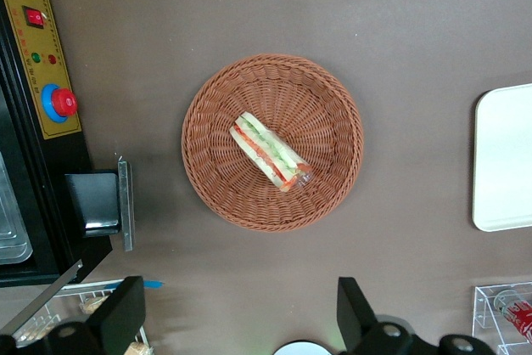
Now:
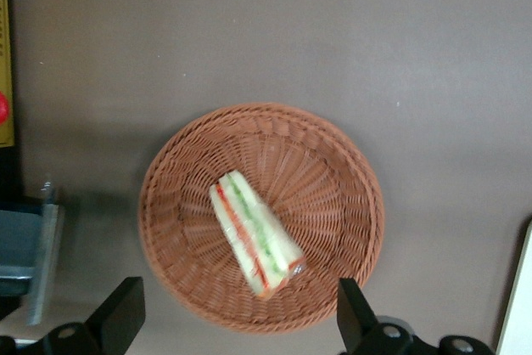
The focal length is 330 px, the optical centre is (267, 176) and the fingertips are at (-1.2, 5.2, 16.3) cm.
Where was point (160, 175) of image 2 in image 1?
[192, 126]
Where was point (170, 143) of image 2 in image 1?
[195, 100]
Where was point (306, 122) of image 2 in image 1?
[289, 62]
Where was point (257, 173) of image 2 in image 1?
[262, 111]
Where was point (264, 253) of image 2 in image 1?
[278, 160]
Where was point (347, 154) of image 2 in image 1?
[323, 80]
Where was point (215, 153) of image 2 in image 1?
[228, 103]
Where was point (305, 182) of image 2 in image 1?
[299, 110]
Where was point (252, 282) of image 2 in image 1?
[274, 181]
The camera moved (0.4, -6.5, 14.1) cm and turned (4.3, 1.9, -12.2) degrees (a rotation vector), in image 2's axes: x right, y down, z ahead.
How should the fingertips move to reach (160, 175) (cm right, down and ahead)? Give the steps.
Match in image 1: (192, 126)
Lens distortion: small
Without the rotation = (192, 126) rotated by (-4.3, -1.9, 12.2) degrees = (191, 135)
Parallax in y = 135 − 175 = -40 px
Pixels from centre = 135 − 176 = -41 px
Depth = (focal length × move down − pixels from centre × move ahead) / parallax = (330 × (-6.5) − (-41) × 14.1) / (-40) = (-2145 − (-578.1)) / (-40) = -1566.9 / (-40) = 39.2 cm
Right of the camera = (x − centre x) × depth / focal length = (160 − 267) × 39.2 / 330 = -12.7 cm
Down from the camera = (y − centre y) × depth / focal length = (175 − 176) × 39.2 / 330 = -0.1 cm
From the fingertips = (right, down, depth) − fingertips = (-12.7, -0.1, 39.2) − (-1.2, 5.2, 16.3) = (-11.5, -5.3, 22.9) cm
Between the fingers? no
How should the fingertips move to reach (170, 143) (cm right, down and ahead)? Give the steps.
Match in image 1: (195, 100)
Lens distortion: small
Without the rotation = (195, 100) rotated by (-4.3, -1.9, 12.2) degrees = (200, 111)
Parallax in y = 111 − 143 = -32 px
Pixels from centre = 111 − 176 = -65 px
Depth = (focal length × move down − pixels from centre × move ahead) / parallax = (330 × (-6.5) − (-65) × 14.1) / (-32) = (-2145 − (-916.5)) / (-32) = -1228.5 / (-32) = 38.4 cm
Right of the camera = (x − centre x) × depth / focal length = (170 − 267) × 38.4 / 330 = -11.3 cm
Down from the camera = (y − centre y) × depth / focal length = (143 − 176) × 38.4 / 330 = -3.8 cm
From the fingertips = (right, down, depth) − fingertips = (-11.3, -3.8, 38.4) − (-1.2, 5.2, 16.3) = (-10.1, -9.0, 22.1) cm
Between the fingers? no
